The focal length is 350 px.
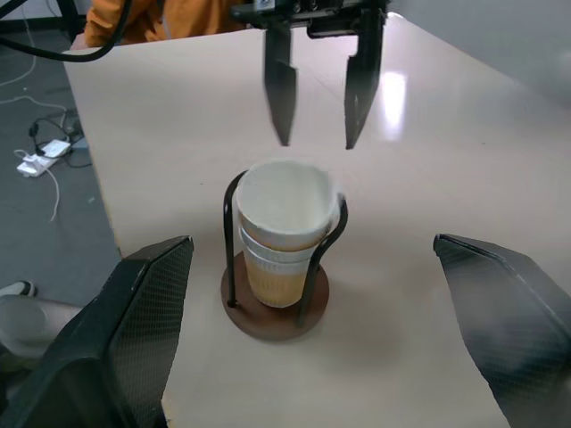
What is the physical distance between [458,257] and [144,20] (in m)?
1.18

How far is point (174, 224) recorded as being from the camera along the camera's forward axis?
1.286ft

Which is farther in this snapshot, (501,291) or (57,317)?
(57,317)

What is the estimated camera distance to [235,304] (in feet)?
1.05

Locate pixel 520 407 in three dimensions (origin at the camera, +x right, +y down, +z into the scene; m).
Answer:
(0.047, 0.038, 0.068)

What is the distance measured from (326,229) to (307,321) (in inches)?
4.70

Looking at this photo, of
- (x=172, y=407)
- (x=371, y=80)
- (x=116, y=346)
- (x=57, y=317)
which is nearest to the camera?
(x=116, y=346)

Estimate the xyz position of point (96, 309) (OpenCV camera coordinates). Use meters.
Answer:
(-0.033, 0.017, 0.063)

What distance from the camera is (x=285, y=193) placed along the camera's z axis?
0.25 meters

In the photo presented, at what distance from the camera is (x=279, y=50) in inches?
7.98

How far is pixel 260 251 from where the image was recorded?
25.0cm

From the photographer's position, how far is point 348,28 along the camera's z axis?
20.3cm

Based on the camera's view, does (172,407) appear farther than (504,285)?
Yes

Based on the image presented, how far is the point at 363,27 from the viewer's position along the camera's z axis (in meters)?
0.19

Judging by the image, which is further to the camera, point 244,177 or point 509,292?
point 244,177

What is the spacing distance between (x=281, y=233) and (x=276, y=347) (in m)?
0.13

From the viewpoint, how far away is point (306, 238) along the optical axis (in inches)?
9.21

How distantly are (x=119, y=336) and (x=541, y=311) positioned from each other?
75 mm

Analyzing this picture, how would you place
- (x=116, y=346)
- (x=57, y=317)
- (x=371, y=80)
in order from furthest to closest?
1. (x=57, y=317)
2. (x=371, y=80)
3. (x=116, y=346)

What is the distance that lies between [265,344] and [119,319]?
264mm

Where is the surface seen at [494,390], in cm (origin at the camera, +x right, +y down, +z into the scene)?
(4.6, 3.8, 7.5)

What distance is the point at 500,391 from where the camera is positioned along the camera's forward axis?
0.240ft

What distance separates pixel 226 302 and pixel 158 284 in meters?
0.26
